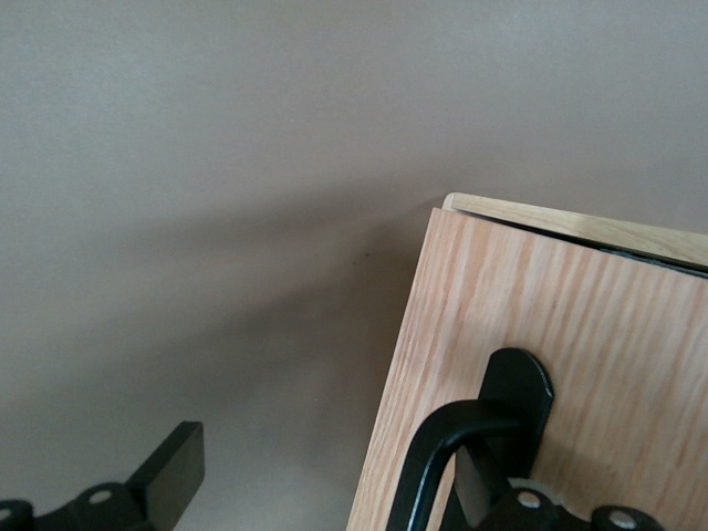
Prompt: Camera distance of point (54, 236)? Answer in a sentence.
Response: The camera is separated from point (54, 236) by 11.7 inches.

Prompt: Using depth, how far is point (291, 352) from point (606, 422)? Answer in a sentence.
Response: distance from point (291, 352) to point (606, 422) is roughly 11.6 inches

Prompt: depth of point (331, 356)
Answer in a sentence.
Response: The distance from the camera to point (331, 356) is 16.0 inches.

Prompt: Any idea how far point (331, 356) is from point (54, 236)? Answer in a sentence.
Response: The distance from point (331, 356) to point (54, 236) is 9.5 inches.

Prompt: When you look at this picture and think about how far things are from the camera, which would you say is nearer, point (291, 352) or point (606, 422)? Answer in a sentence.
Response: Looking at point (291, 352) and point (606, 422), what sits nearer the lens is point (606, 422).

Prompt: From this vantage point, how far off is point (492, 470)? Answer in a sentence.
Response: The estimated depth of point (492, 470) from the camera is 4.6 inches.

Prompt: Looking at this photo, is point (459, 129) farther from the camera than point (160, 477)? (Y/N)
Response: Y

